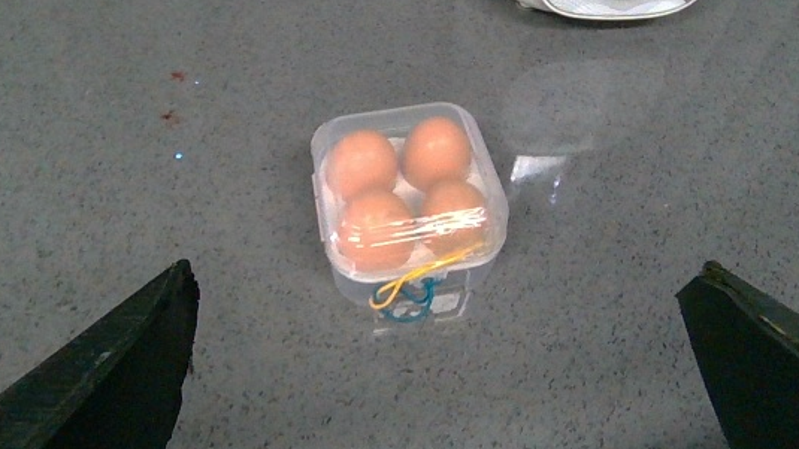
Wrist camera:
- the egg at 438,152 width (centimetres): 3.9
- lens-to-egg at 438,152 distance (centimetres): 34.1
